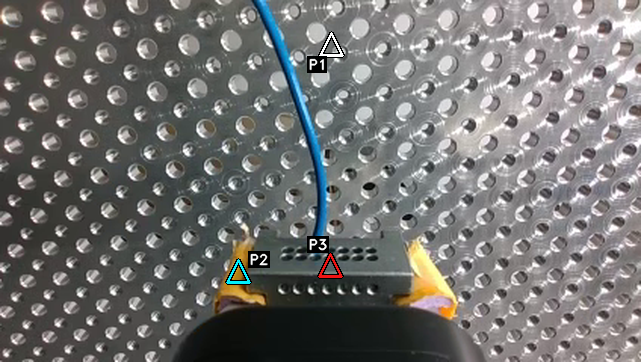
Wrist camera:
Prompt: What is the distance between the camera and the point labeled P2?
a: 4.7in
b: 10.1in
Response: a

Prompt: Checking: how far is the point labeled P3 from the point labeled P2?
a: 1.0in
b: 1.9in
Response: a

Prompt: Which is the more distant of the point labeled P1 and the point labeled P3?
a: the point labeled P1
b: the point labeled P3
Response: a

